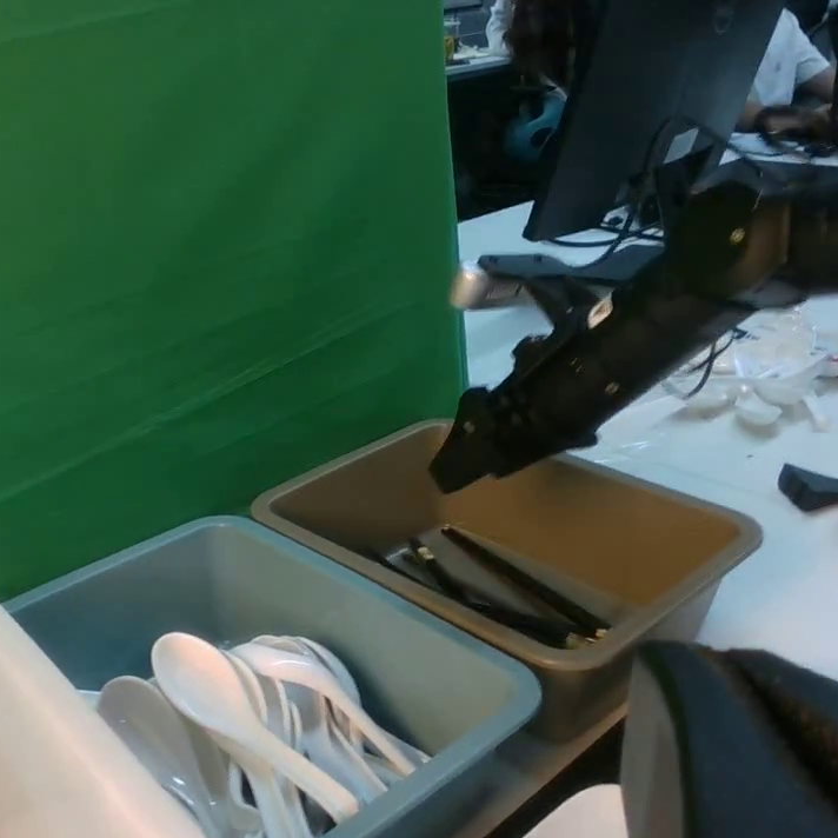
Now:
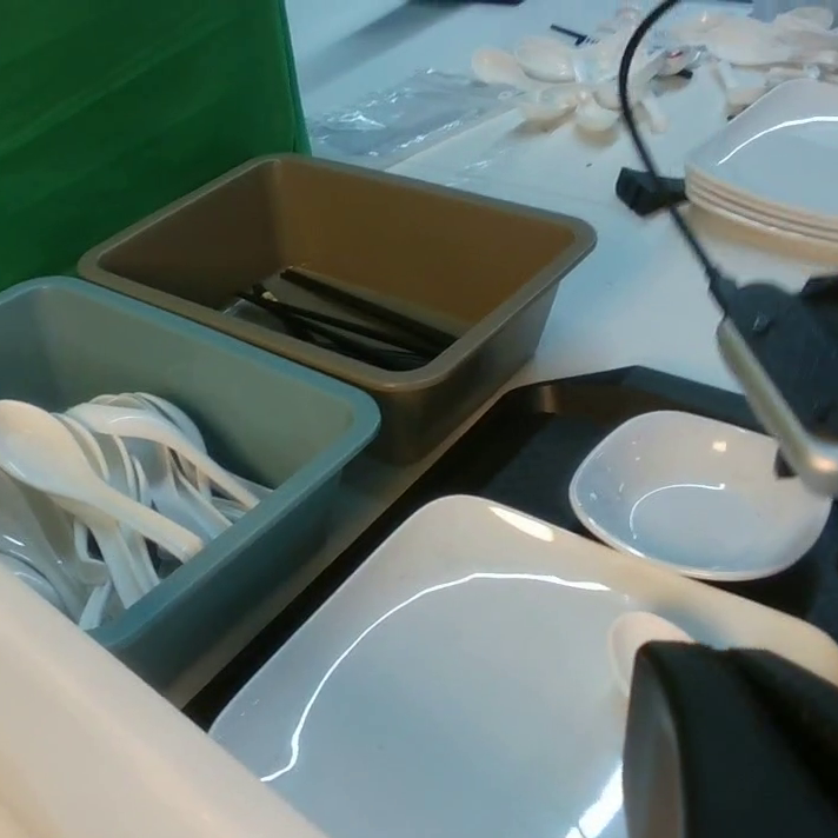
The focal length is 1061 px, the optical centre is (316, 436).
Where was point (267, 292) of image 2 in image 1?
[424, 547]
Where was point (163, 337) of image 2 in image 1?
[328, 586]
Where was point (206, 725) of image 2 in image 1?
out of view
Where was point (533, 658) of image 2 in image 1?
out of view
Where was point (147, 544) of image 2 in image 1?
[300, 795]
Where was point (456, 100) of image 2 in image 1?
hidden
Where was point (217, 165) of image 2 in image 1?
[388, 426]
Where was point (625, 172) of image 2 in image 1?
[788, 468]
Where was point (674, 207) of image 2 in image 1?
out of view
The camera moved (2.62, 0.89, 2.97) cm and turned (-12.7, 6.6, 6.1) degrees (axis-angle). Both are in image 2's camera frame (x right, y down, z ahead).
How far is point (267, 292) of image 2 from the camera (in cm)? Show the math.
In image 1: (424, 547)
Lens distortion: small
With the camera's turn undone = (424, 547) rotated by (12.7, -6.6, -6.1) degrees = (300, 305)
Parallax in x = 300 − 267 = 33 px
Pixels from centre = 300 − 316 = -16 px
Depth = (focal length × move right − pixels from centre × move ahead) / parallax = (1061 × 2.62 − (-16) × 2.97) / 33 = (2779.82 − (-47.52)) / 33 = 2827.34 / 33 = 85.7 cm
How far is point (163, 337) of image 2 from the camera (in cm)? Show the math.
In image 1: (328, 586)
Lens distortion: small
With the camera's turn undone = (328, 586) rotated by (12.7, -6.6, -6.1) degrees = (209, 354)
Parallax in x = 209 − 163 = 46 px
Pixels from centre = 209 − 316 = -107 px
Depth = (focal length × move right − pixels from centre × move ahead) / parallax = (1061 × 2.62 − (-107) × 2.97) / 46 = (2779.82 − (-317.79)) / 46 = 3097.61 / 46 = 67.3 cm
